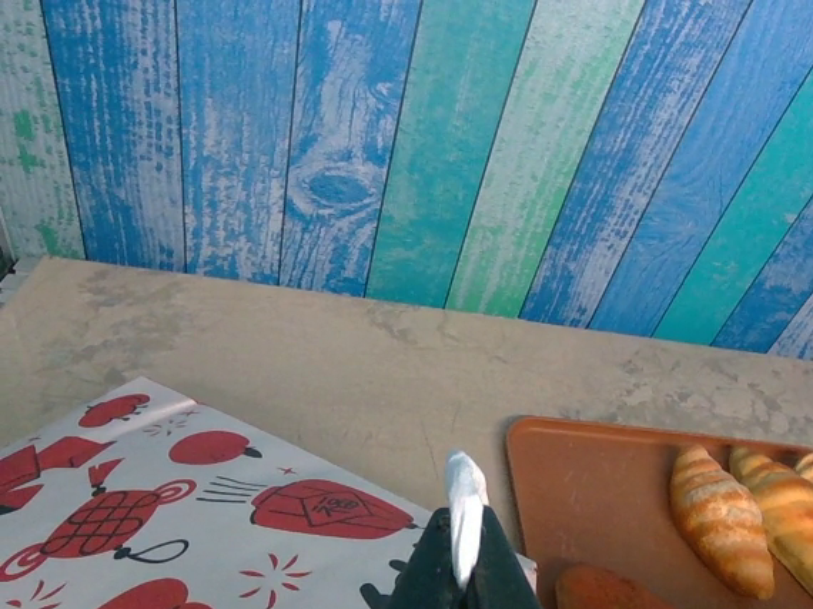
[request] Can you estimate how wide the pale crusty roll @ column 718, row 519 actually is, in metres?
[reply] Edge to edge, the pale crusty roll @ column 718, row 519 spans 0.065 metres.
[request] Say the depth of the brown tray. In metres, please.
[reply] The brown tray sits 0.497 metres from the camera.
